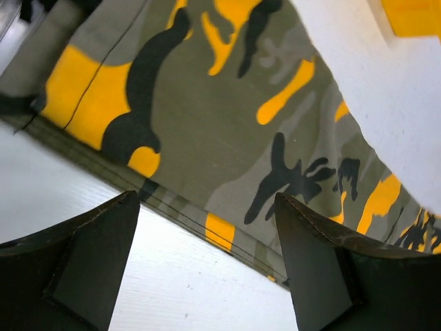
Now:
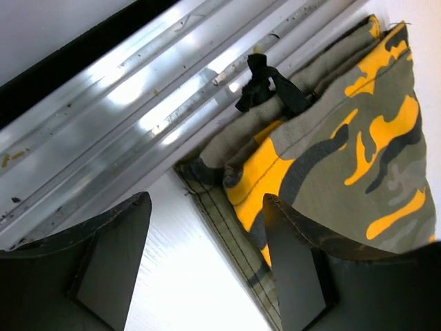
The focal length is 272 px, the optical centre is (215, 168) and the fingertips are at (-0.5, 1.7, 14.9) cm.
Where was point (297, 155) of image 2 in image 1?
[131, 58]
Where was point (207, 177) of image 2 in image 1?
[19, 109]
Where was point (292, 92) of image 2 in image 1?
out of view
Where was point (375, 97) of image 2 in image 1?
out of view
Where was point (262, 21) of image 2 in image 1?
out of view
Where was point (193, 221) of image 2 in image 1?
[41, 158]
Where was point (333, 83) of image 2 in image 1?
out of view
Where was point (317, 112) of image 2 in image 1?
[119, 2]
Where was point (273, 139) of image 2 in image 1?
[77, 45]
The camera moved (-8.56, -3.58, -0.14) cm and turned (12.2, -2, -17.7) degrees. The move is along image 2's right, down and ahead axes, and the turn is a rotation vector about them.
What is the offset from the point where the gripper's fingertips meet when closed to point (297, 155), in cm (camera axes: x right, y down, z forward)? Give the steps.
Match in image 1: (131, 58)
Lens distortion: small
Corrected for the turn = (131, 58) rotated by (-12.2, 2, 17.7) degrees = (172, 104)
Shift in x = 172 - 297 = -125 px
Pixels from centre = 172 - 215 = -43 px
Depth = (focal length * move right - pixels from centre * move ahead) / shift = (272 * (-8.56) - (-43) * (-0.14)) / (-125) = (-2328.32 - 6.02) / (-125) = -2334.34 / (-125) = 18.7 cm
Right of the camera = (x - centre x) * depth / focal length = (297 - 215) * 18.7 / 272 = 5.6 cm
Down from the camera = (y - centre y) * depth / focal length = (155 - 168) * 18.7 / 272 = -0.9 cm
From the fingertips = (right, down, depth) - fingertips = (5.6, -0.9, 18.7) - (-0.5, 1.7, 14.9) = (6.1, -2.6, 3.8) cm
Between the fingers? no
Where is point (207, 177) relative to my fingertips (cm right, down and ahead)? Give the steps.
Match in image 1: (19, 109)
Lens distortion: small
Corrected for the turn = (19, 109) rotated by (-12.2, 2, 17.7) degrees = (58, 116)
Shift in x = 58 - 207 = -149 px
Pixels from centre = 58 - 215 = -157 px
Depth = (focal length * move right - pixels from centre * move ahead) / shift = (272 * (-8.56) - (-157) * (-0.14)) / (-149) = (-2328.32 - 21.98) / (-149) = -2350.3 / (-149) = 15.8 cm
Right of the camera = (x - centre x) * depth / focal length = (207 - 215) * 15.8 / 272 = -0.5 cm
Down from the camera = (y - centre y) * depth / focal length = (177 - 168) * 15.8 / 272 = 0.5 cm
From the fingertips = (right, down, depth) - fingertips = (-0.5, 0.5, 15.8) - (-0.5, 1.7, 14.9) = (0.0, -1.2, 0.9) cm
Between the fingers? maybe
